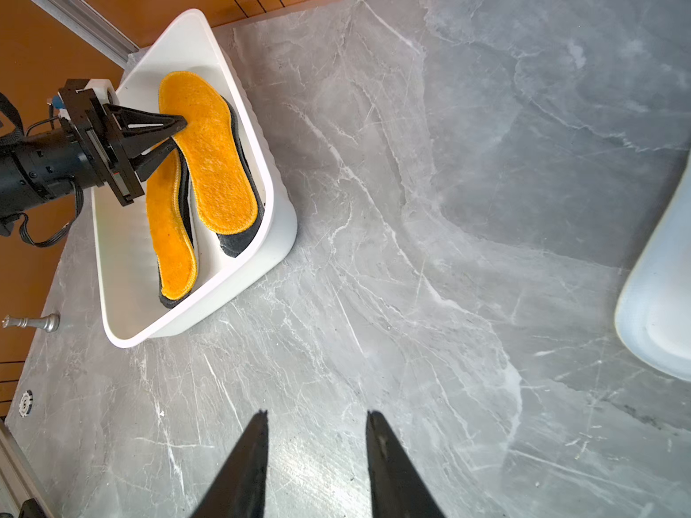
Query: How far should the hand move laterally to line up with the orange insole at pixel (227, 207)? In cm, please. Format: JSON Use signs: + is left.
Result: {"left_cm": 10.1}
Query: How far must you still advance to be level with the orange insole at pixel (227, 207)? In cm, please. Format: JSON
Result: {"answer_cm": 25.2}
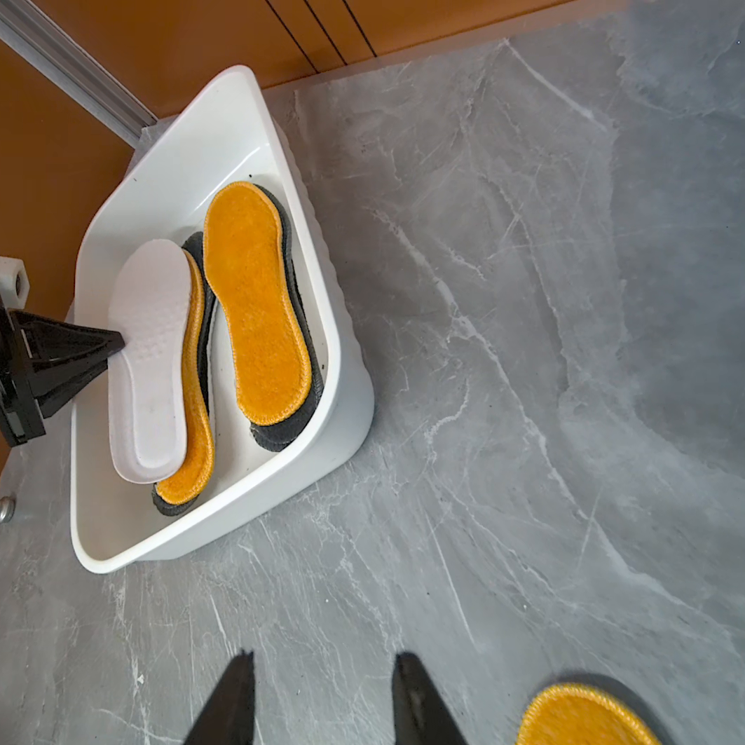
Query: How far should the hand move laterally to line up with the white insole at pixel (152, 284)? In cm, please. Format: JSON Positive means left.
Result: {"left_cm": 16.1}
Query: How far must you still advance to be level with the white insole at pixel (152, 284)? In cm, please. Format: JSON
Result: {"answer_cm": 37.4}
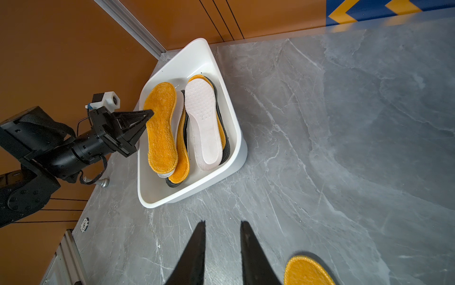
Query: How far should the hand move laterally to line up with the white insole at pixel (199, 95)? In cm, please. Format: JSON Positive means left.
Result: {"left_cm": 5.9}
Query: How far must you still advance to be level with the white insole at pixel (199, 95)? In cm, please. Format: JSON
Result: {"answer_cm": 33.0}
